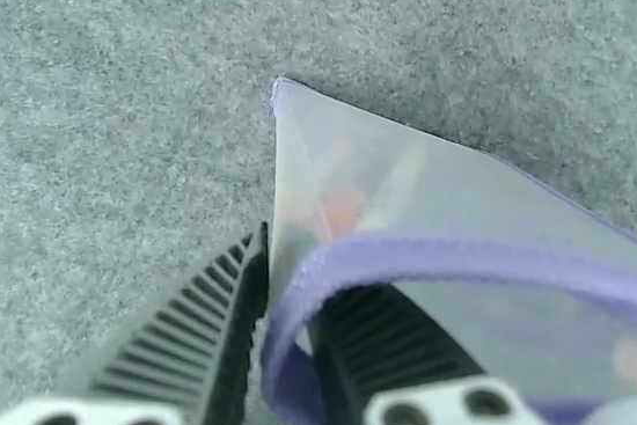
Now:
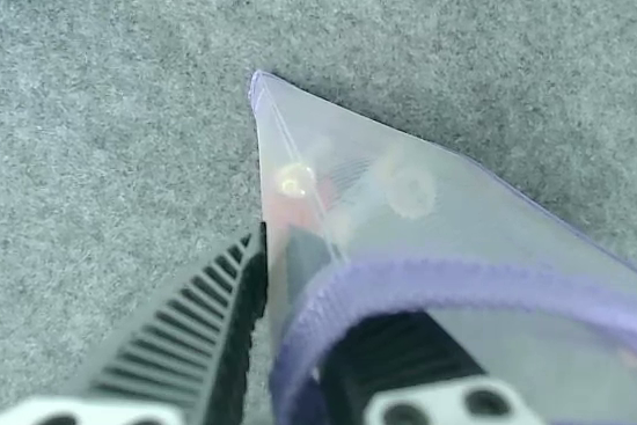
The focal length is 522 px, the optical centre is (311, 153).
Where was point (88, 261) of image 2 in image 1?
[34, 277]
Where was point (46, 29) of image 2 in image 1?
out of view
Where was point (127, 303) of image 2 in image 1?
[81, 313]
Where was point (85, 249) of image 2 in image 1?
[28, 266]
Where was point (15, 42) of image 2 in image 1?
out of view
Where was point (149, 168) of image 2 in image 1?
[81, 174]
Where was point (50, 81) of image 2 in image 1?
out of view
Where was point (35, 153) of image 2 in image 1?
out of view
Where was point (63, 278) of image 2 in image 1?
[11, 298]
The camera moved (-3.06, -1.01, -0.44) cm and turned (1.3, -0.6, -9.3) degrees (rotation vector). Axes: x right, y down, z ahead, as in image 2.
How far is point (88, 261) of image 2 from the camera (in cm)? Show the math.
In image 1: (34, 277)
Lens distortion: small
Corrected for the turn = (34, 277) rotated by (-1.3, 0.6, 9.3) degrees = (22, 243)
Parallax in x = 22 − 88 = -66 px
Pixels from centre = 22 − 311 = -289 px
Depth = (focal length × move right − pixels from centre × move ahead) ÷ parallax = (522 × (-3.06) − (-289) × (-0.44)) ÷ (-66) = (-1597.32 − 127.16) ÷ (-66) = -1724.48 ÷ (-66) = 26.1 cm
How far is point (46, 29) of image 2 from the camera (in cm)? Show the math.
In image 1: out of view, so can't triangulate
Estimated depth ≈ 26.3 cm
